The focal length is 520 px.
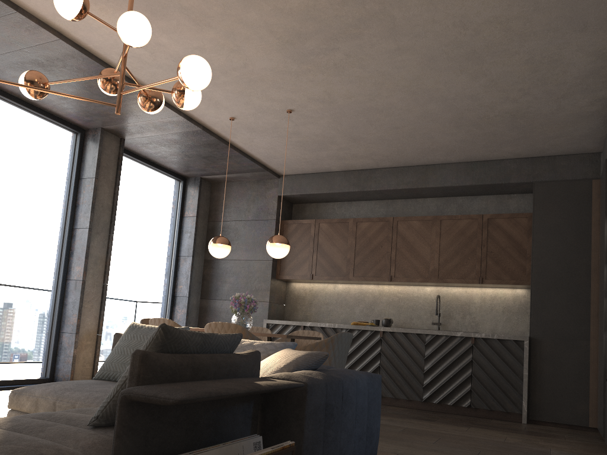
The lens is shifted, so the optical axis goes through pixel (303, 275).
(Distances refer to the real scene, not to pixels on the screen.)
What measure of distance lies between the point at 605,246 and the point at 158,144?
203 inches

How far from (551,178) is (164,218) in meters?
5.11

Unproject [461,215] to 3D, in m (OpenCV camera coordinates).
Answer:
(1.98, -0.75, 6.55)

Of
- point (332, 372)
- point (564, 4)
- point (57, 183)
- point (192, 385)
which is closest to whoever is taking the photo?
point (192, 385)

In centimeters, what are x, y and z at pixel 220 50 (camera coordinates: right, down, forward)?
(-69, -186, 432)

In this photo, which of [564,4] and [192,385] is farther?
[564,4]

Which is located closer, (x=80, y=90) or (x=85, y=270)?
(x=80, y=90)

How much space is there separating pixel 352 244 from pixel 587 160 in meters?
2.94

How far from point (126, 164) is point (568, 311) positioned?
5.68 meters

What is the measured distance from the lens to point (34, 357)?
18.8 feet

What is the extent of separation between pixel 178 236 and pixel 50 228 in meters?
2.15

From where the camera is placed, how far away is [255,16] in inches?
150

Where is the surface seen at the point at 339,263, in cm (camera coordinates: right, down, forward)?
(50, -16, 718)

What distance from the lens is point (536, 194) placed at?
6.06 meters

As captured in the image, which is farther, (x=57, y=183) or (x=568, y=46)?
(x=57, y=183)

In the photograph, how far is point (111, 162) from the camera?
20.7 ft

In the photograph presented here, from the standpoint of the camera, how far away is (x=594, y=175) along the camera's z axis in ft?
19.2

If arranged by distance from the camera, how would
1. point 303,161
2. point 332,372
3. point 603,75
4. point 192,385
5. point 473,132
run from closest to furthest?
point 192,385, point 332,372, point 603,75, point 473,132, point 303,161

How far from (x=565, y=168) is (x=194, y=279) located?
512 centimetres

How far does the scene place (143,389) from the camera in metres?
1.64

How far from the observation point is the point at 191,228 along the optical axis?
7756 millimetres

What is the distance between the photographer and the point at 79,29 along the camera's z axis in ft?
13.7

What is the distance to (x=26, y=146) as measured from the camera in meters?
5.58
